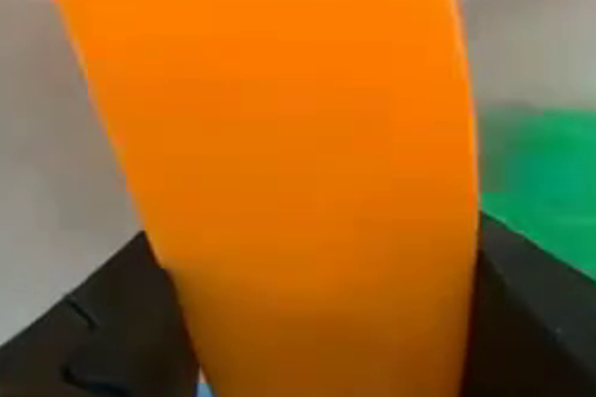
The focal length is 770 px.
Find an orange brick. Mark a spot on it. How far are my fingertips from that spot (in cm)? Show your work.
Where the fingertips would meet: at (317, 230), depth ≈ 11.0 cm
Orange brick: at (264, 17), depth ≈ 7.1 cm
Ahead = object depth - fingertip depth = 7.1 - 11.0 = -3.9 cm
Right of the fingertips ≈ -0.8 cm
Down from the fingertips ≈ -2.6 cm
Distance = √(ahead² + right² + down²) = √((-3.9)² + (-0.8)² + (-2.6)²) = 4.8 cm
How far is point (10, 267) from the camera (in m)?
0.138
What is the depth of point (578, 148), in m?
0.159
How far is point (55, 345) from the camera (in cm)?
6.5
